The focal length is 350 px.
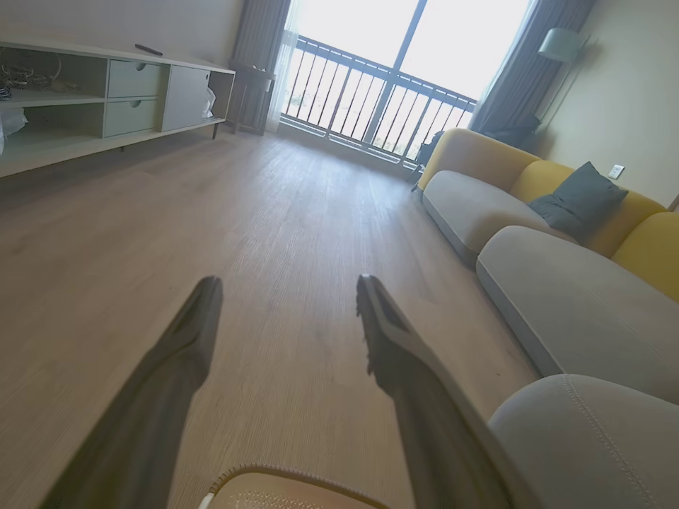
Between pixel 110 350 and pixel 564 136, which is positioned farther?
pixel 564 136

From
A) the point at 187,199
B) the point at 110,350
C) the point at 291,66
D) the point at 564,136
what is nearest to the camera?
the point at 110,350

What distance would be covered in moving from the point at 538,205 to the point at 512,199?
143 millimetres

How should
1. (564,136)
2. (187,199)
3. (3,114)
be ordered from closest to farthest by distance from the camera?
(3,114)
(187,199)
(564,136)

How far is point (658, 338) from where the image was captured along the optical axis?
0.92 meters

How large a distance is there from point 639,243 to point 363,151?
7.965 feet

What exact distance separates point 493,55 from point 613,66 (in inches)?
40.91

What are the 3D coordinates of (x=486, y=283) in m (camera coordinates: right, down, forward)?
(0.654, 0.128, 1.641)

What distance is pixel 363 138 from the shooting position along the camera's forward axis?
359.7 centimetres

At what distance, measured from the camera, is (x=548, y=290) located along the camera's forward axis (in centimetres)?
126.3

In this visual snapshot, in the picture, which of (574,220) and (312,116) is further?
(312,116)

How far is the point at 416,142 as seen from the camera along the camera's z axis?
3.60 meters

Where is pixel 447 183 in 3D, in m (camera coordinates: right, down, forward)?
(0.713, -0.477, 2.406)

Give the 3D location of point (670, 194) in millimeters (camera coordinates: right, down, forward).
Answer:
(1673, -303, 1858)

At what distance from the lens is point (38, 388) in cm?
57.5

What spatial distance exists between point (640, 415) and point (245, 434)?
0.65 m

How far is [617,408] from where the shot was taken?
0.56 m

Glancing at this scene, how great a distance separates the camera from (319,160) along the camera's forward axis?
9.919 ft

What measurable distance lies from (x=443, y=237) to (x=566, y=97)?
180.6cm

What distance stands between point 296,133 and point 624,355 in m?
3.15

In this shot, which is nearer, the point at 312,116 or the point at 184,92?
the point at 184,92

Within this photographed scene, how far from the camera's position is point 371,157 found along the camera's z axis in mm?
3542

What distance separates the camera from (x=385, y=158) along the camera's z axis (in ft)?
11.71
